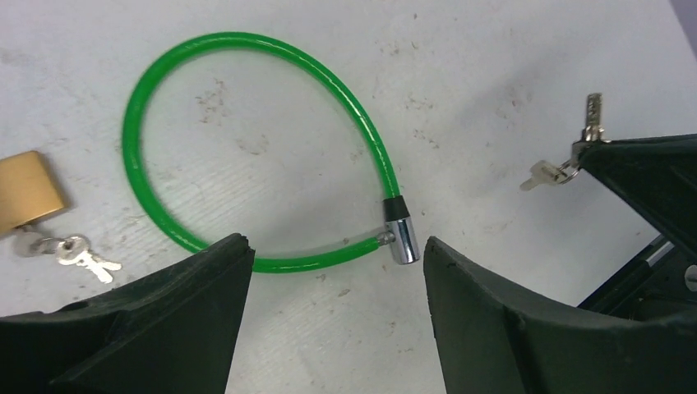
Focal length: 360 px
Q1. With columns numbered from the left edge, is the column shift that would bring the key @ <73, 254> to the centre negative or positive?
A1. Positive

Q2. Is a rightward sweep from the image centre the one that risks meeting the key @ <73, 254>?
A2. No

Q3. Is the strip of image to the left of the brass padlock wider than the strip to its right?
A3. No

